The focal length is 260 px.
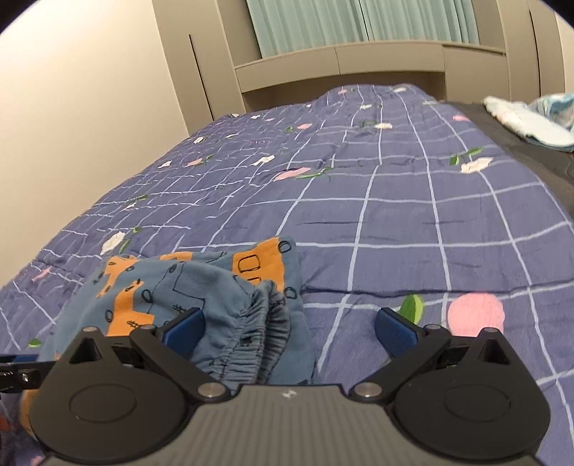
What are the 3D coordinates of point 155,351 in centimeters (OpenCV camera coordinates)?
(-4.1, 3.1, 6.9)

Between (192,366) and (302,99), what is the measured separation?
1876 mm

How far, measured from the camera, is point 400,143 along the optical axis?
36.7cm

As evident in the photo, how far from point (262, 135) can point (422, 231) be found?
0.566m

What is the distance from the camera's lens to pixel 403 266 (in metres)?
0.169

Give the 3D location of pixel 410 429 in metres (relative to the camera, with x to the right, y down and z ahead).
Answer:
(0.024, 0.036, 0.040)

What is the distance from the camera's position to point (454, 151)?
0.302 m

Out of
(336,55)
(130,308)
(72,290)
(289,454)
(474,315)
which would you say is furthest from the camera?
(336,55)

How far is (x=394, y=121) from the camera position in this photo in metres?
0.487

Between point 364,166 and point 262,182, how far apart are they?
133 millimetres

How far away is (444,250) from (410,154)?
8.19 inches

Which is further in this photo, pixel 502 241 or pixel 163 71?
pixel 163 71

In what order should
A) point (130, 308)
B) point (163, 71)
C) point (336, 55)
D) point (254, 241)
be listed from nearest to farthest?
point (130, 308) → point (254, 241) → point (336, 55) → point (163, 71)

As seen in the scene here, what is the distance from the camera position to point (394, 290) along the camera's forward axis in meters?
0.155

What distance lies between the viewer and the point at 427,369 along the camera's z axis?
6.7 cm

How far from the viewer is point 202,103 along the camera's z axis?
1.655m

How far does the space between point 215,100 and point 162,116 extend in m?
0.398

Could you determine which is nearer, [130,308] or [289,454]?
[289,454]

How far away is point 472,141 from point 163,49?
83.72 inches

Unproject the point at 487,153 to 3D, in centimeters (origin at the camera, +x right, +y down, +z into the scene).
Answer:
(25.8, -12.4, 26.3)

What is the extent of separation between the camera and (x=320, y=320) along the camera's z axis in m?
0.152

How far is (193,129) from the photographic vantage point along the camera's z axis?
1.799 meters

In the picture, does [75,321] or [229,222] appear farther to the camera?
[229,222]
